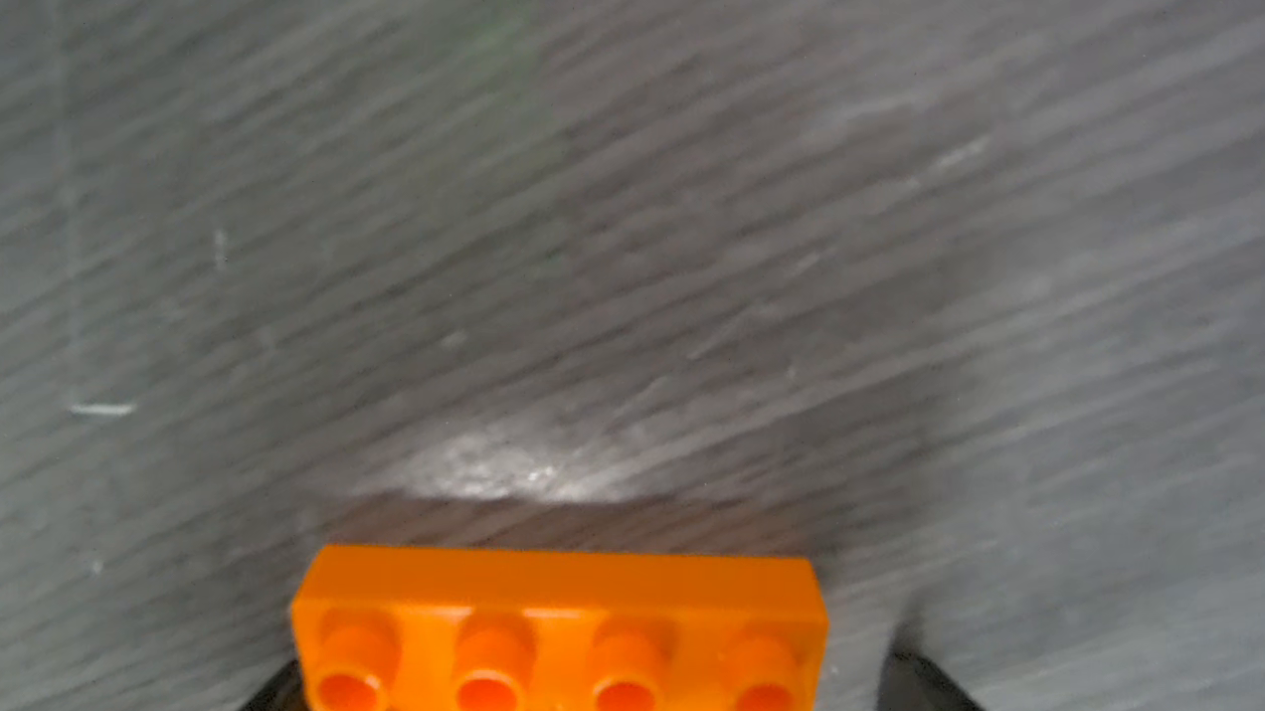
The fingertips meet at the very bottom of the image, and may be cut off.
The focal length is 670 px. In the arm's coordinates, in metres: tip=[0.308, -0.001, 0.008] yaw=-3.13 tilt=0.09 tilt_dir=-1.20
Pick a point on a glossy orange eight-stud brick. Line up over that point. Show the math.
Glossy orange eight-stud brick: at (561, 687)
Going straight down, the gripper lands at: (636, 687)
Offset right in the image ≈ -0.009 m
Offset up in the image ≈ 0.014 m
Image right, in the arm's axes = (cos(yaw), sin(yaw)) = (cos(-3.13), sin(-3.13)) = (-1.000, -0.012)
Image up, in the arm's axes = (-sin(yaw), cos(yaw)) = (0.012, -1.000)
Move = offset right × image right + offset up × image up = -0.009 × (-1.000, -0.012) + 0.014 × (0.012, -1.000) = (0.009, -0.014) m
New position = tip + move = (0.308, -0.001) + (0.009, -0.014) = (0.317, -0.015) m
Length of the move = √(0.009² + (-0.014)²) = 0.017 m
Lined up before moving (within 0.02 m)? 0.017 < 0.02, so yes
